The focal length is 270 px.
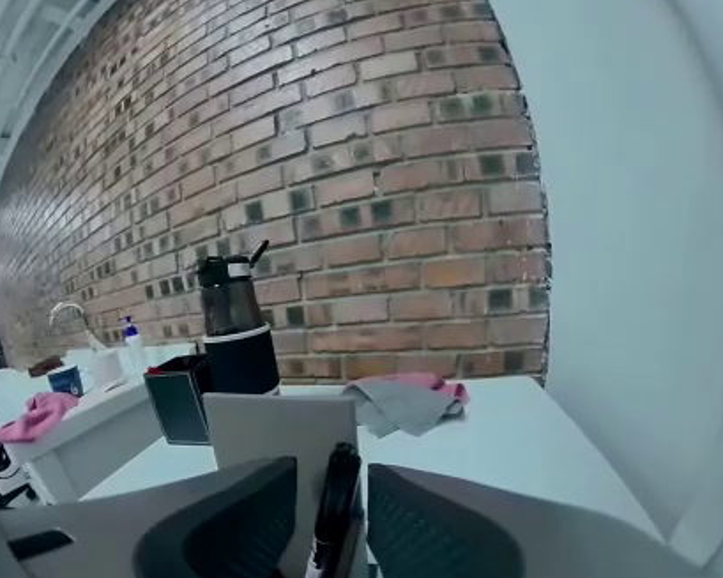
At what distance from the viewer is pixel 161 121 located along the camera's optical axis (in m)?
0.603

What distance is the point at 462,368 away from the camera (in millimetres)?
502

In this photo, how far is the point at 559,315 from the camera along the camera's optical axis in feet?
1.372

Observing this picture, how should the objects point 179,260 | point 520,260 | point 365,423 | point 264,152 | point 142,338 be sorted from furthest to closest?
point 142,338, point 179,260, point 264,152, point 520,260, point 365,423

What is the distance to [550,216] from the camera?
428 millimetres

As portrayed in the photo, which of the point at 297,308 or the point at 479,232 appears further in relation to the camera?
the point at 297,308

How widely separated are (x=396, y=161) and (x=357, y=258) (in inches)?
7.84

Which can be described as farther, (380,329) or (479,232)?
(380,329)

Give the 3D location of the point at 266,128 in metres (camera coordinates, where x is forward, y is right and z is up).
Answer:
(0.542, -0.202, 0.363)

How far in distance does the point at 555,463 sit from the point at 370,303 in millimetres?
401

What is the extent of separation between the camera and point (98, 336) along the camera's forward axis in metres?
0.785

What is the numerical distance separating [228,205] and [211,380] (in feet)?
1.397

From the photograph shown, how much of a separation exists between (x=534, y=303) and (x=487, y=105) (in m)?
0.377

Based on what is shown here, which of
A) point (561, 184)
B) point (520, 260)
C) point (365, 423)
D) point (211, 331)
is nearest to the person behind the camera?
point (211, 331)

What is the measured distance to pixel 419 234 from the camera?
498 millimetres

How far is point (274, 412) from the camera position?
0.368 ft

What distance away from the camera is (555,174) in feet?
1.263

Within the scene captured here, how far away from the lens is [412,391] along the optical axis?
349 mm

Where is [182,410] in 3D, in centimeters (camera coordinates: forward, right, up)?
(29.7, -24.6, -16.2)

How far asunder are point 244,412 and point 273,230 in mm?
505

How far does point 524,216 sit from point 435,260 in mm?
182

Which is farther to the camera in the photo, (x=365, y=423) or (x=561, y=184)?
(x=561, y=184)

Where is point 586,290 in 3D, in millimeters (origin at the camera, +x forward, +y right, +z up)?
(330, 322, 8)
